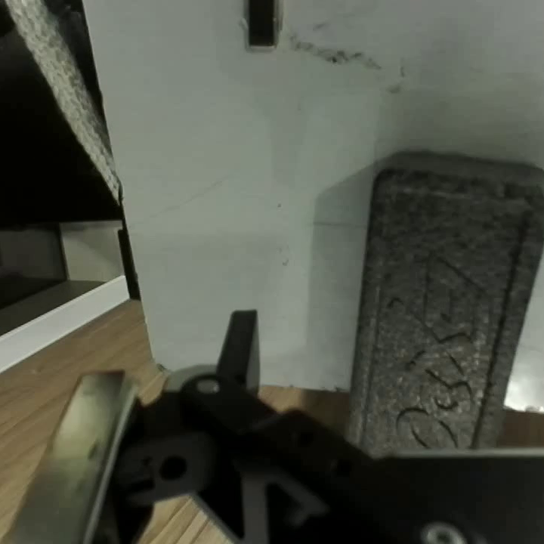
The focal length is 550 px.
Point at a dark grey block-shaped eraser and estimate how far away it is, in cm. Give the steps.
Position in the image: (445, 287)
Opposite edges: (359, 299), (524, 317)
Size in the image = sqrt((524 - 359)**2 + (317 - 299)**2) = 166 px
Actual size ~ 5.0 cm
Depth = focal length * actual size / size in the image = 550 * 5.0 / 166 = 16.6 cm
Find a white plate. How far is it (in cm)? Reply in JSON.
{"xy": [222, 249], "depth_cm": 22.1}
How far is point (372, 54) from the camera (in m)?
0.180
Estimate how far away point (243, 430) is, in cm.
9.4
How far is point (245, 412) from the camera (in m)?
0.102
